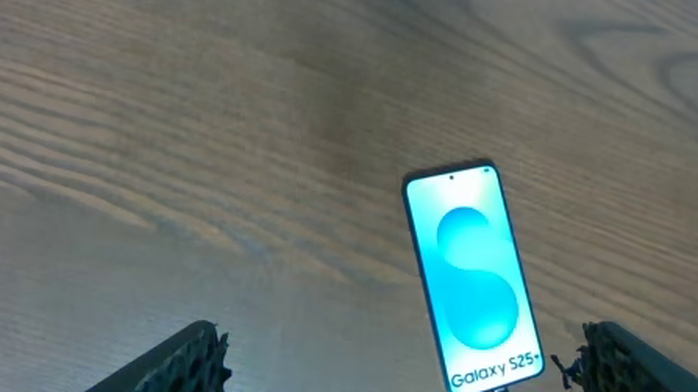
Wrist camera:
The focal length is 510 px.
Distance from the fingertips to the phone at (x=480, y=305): 27.8 centimetres.
